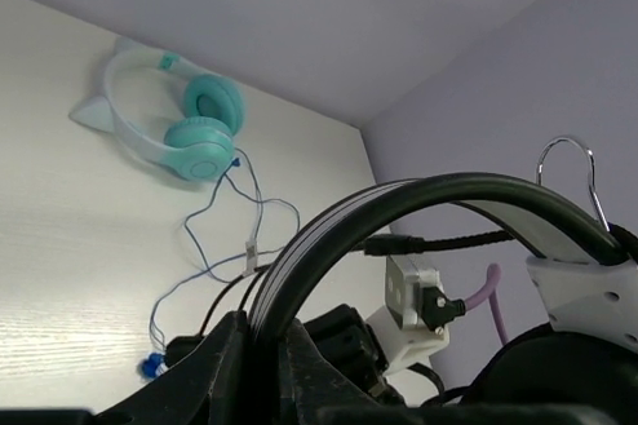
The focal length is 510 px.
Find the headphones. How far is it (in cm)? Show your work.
Pixel: (196, 149)
Edge pixels: (101, 78), (232, 141)
Span in the image = √((232 - 101)² + (141 - 78)²) = 145 px
Physical span ≈ 16.9 cm
Distance from the camera = focal length × physical span / span in the image = 510 × 16.9 / 145 = 59.4 cm
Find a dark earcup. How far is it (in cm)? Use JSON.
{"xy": [546, 366], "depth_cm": 17.4}
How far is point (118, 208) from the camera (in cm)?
56.9
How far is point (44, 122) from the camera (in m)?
0.547
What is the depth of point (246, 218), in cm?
70.3
